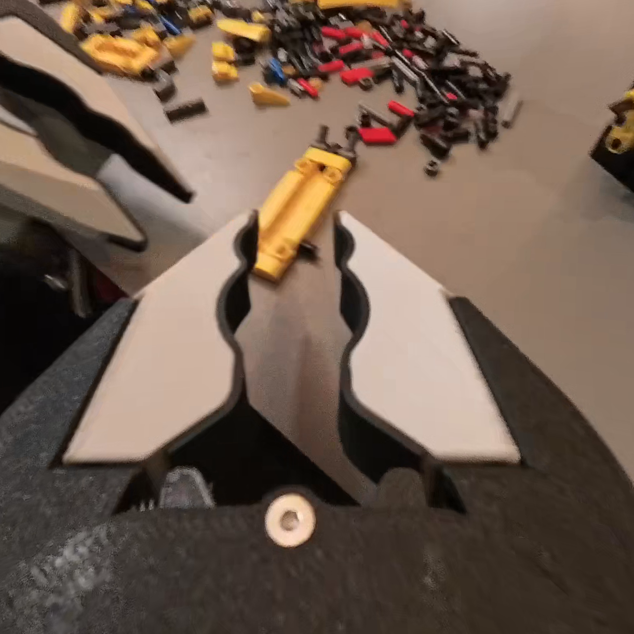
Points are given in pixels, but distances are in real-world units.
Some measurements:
### What's the distance between the spot at pixel (x=537, y=298) and the spot at pixel (x=301, y=16)?
Approximately 0.224 meters

### I need to know which is nearer the camera, the spot at pixel (x=181, y=249) or the spot at pixel (x=499, y=557).
The spot at pixel (x=499, y=557)

### The spot at pixel (x=301, y=16) — depth?
Approximately 0.244 meters

### Quick one: depth of the spot at pixel (x=537, y=298)?
Approximately 0.169 meters

